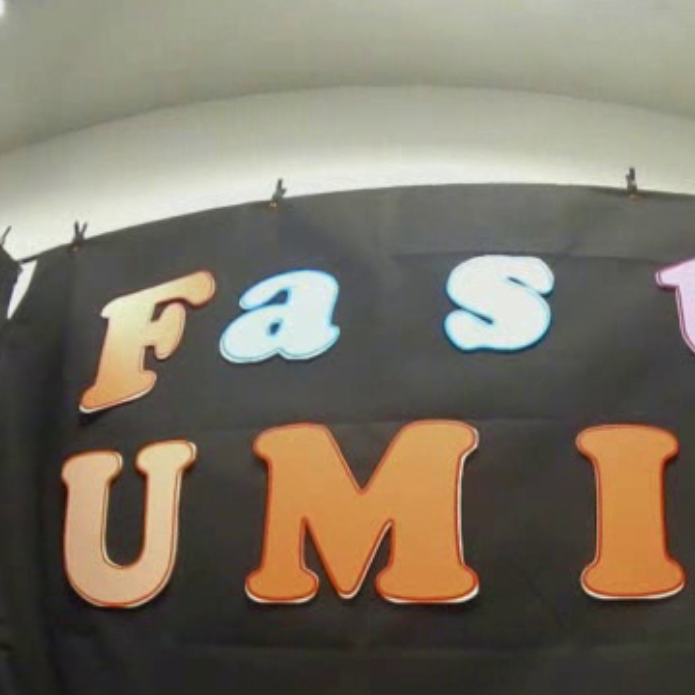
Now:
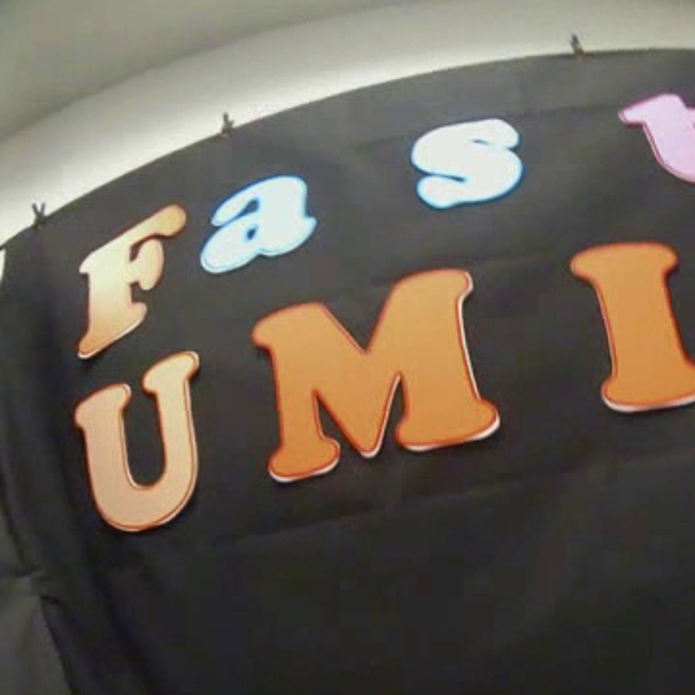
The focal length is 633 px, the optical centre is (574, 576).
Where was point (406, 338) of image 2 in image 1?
[403, 486]
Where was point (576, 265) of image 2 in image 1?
[581, 440]
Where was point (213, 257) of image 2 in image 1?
[233, 344]
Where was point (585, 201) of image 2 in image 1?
[604, 369]
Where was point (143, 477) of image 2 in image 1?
[118, 556]
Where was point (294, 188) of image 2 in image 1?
[326, 288]
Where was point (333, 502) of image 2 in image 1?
[303, 632]
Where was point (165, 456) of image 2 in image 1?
[143, 541]
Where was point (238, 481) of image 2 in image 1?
[212, 588]
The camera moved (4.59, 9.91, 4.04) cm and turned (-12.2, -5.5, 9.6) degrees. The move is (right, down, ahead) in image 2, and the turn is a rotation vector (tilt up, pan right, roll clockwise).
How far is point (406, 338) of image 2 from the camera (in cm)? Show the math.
Same point in image 1: (403, 486)
Lens distortion: too large to triangulate
Estimated depth ≈ 97.9 cm
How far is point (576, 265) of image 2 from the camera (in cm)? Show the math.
Same point in image 1: (581, 440)
Lens distortion: too large to triangulate
Estimated depth ≈ 98.1 cm
